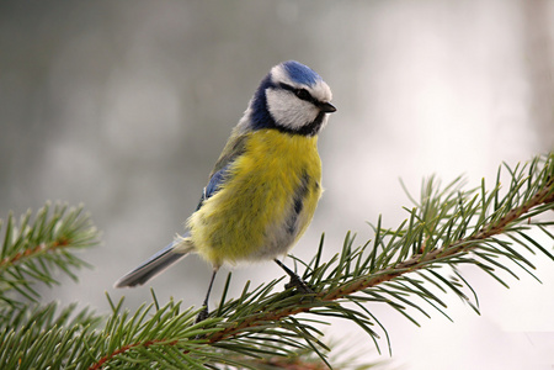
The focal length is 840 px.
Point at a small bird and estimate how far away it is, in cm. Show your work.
Pixel: (257, 181)
Edge pixels: (198, 320), (319, 78)
Apparent span = sqrt((319 - 198)^2 + (320 - 78)^2) = 271 px
Real span ≈ 9.6 cm
Distance = focal length * real span / apparent span = 840 * 9.6 / 271 = 29.8 cm
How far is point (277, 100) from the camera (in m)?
0.33
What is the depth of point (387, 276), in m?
0.23
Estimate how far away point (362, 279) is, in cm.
22.8
